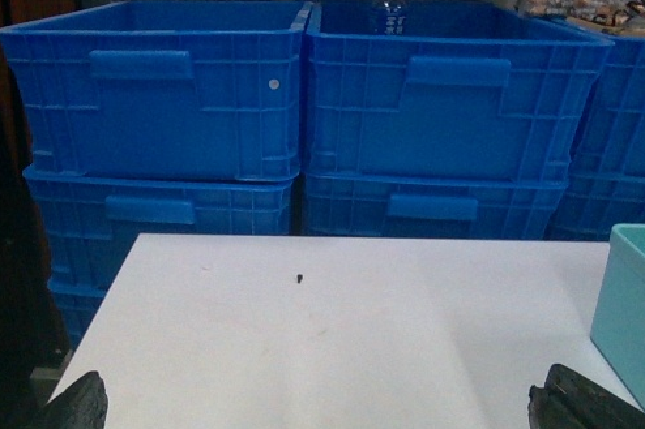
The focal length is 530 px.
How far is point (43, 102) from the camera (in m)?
0.561
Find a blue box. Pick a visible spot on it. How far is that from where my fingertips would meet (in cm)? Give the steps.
Where the fingertips would meet: at (326, 377), depth ≈ 10.0 cm
Blue box: at (139, 89), depth ≈ 54.2 cm
Ahead = object depth − fingertip depth = 54.2 − 10.0 = 44.2 cm
Right of the fingertips ≈ -15.4 cm
Down from the fingertips ≈ -19.8 cm
Distance = √(ahead² + right² + down²) = √(44.2² + (-15.4)² + (-19.8)²) = 50.8 cm
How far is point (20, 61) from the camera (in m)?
0.540
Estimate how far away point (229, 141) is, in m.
0.565
